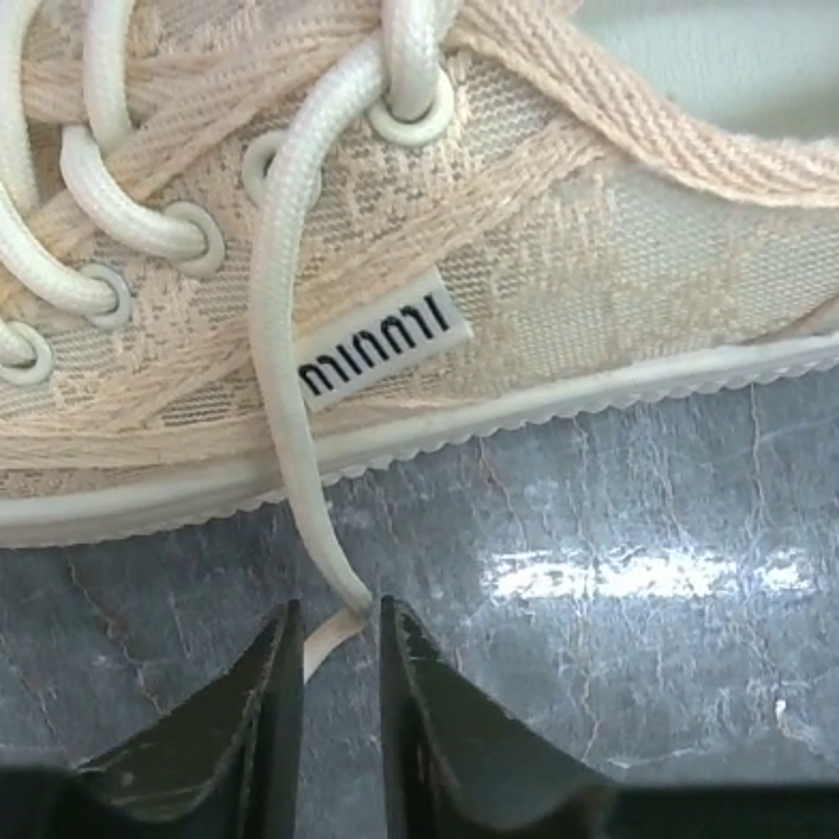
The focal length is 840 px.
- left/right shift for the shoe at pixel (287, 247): Left 5 millimetres
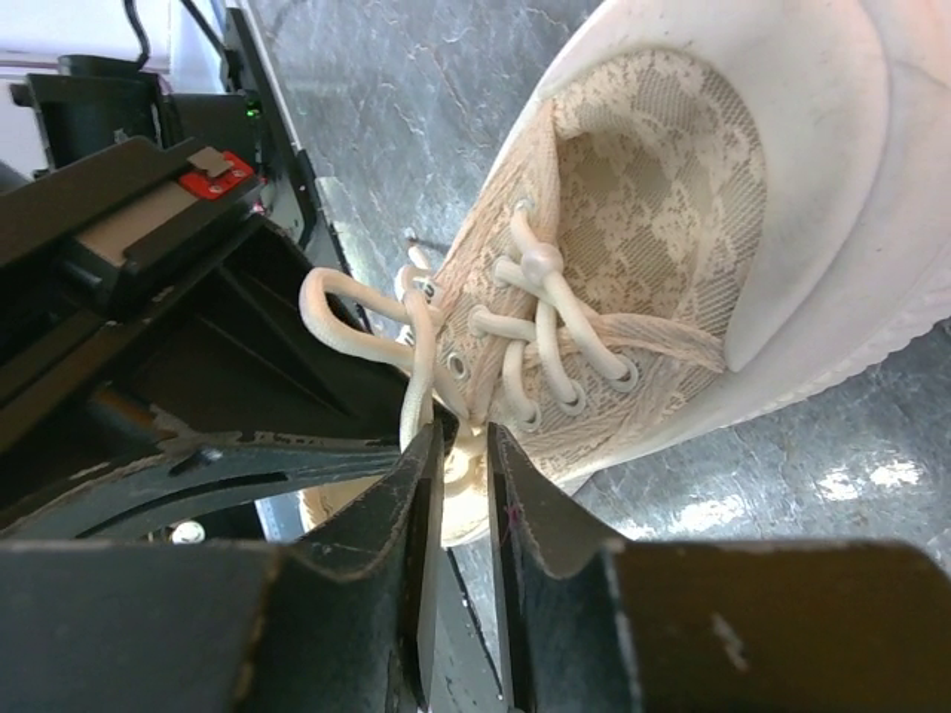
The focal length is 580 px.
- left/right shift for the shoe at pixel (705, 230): Right 47 millimetres
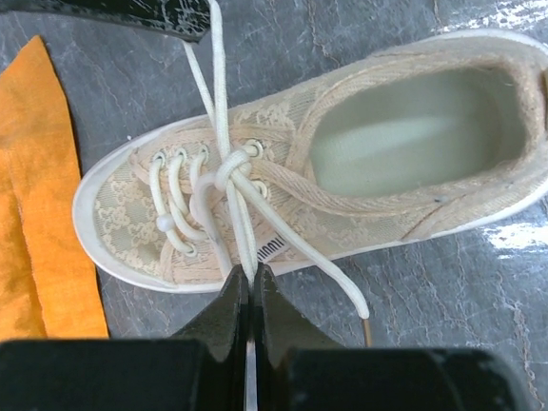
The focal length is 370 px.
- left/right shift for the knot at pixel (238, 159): Left 5 millimetres
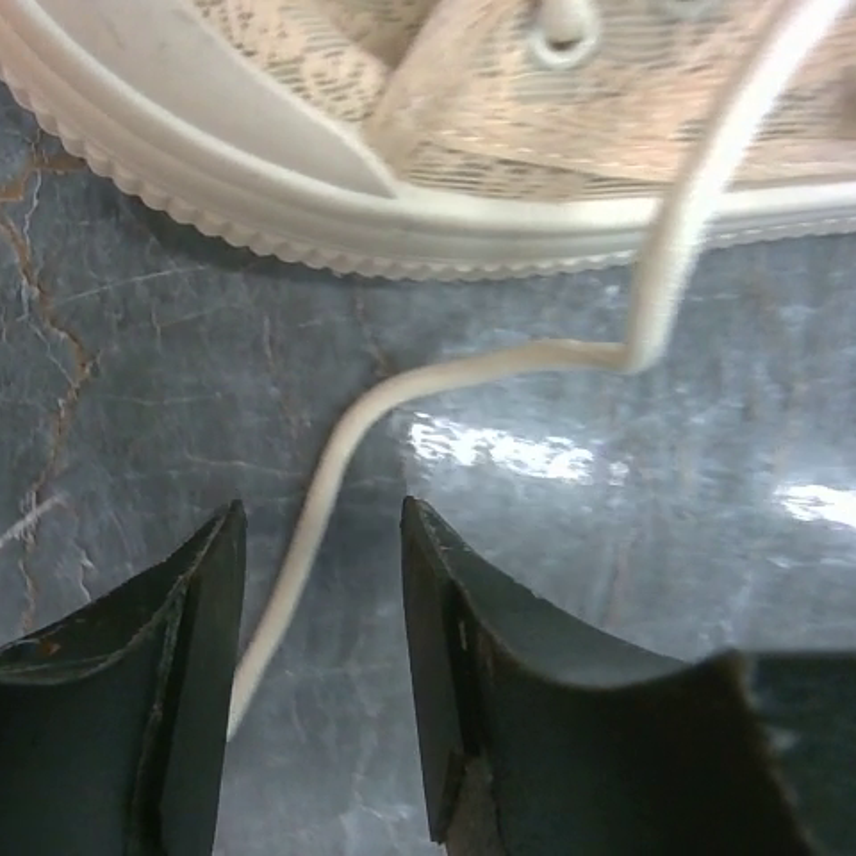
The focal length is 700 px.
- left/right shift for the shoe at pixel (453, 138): Right 18 millimetres
